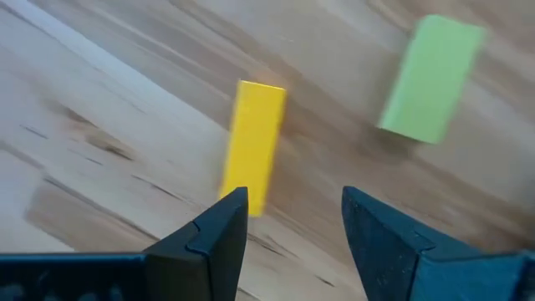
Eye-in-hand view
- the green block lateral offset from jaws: right 2.9 inches
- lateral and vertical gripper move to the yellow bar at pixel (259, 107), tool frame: left 0.7 inches / up 1.0 inches
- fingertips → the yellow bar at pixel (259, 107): 2.4 inches
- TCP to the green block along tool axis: 2.0 inches
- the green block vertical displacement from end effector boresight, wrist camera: up 1.9 inches
